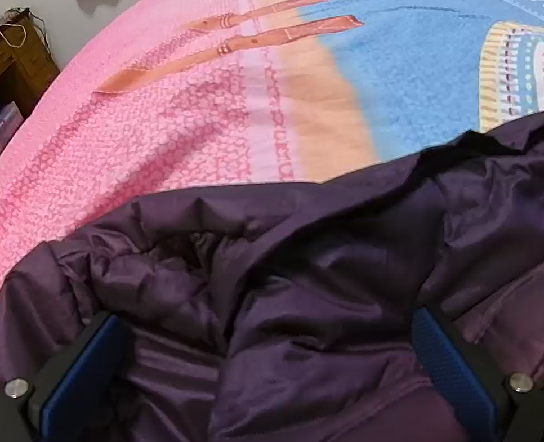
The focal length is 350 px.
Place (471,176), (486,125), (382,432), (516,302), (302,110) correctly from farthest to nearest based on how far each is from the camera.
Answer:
(302,110), (486,125), (471,176), (516,302), (382,432)

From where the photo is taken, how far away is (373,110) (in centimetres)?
18.8

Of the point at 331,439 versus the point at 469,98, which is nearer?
the point at 331,439

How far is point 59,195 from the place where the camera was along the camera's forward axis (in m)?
0.204

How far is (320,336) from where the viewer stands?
0.334 feet

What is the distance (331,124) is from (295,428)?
6.14 inches

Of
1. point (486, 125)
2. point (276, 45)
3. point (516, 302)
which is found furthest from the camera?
point (276, 45)

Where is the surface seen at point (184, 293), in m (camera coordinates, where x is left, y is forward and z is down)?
(0.030, 0.117, 0.025)

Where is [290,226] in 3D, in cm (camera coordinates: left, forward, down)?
(-0.6, 11.2, 0.2)

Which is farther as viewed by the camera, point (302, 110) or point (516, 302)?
point (302, 110)

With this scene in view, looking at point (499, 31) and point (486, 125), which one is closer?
point (486, 125)

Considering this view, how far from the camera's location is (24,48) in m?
1.239

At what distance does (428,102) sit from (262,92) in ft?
0.356

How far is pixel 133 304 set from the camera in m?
0.116

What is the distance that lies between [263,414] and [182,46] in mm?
369

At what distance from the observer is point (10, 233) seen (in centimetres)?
19.4

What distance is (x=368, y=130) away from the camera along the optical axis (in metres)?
0.178

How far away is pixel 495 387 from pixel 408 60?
0.739ft

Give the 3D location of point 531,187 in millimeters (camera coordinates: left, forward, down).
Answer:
(-107, 112, -13)

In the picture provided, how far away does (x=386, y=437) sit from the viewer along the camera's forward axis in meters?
0.074

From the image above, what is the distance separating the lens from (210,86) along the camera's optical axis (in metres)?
0.234

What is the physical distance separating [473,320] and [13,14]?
6.678ft

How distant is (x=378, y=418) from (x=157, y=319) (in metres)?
0.080
